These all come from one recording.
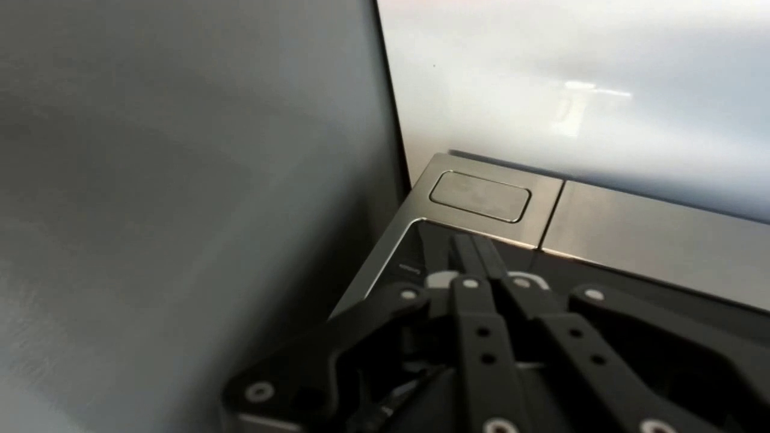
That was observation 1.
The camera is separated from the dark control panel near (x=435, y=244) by 0.29 m.
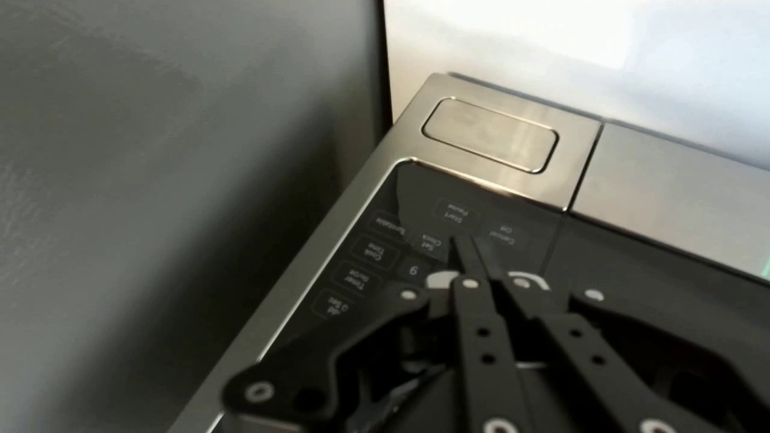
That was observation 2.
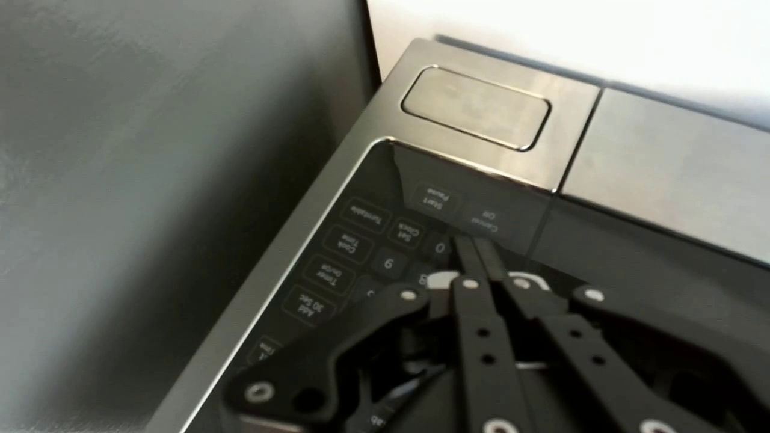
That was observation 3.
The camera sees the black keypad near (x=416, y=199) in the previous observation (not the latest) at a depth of 0.21 m.
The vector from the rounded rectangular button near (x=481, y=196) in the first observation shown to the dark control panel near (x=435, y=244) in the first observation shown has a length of 0.05 m.
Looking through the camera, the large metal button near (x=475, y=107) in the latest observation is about 0.20 m away.
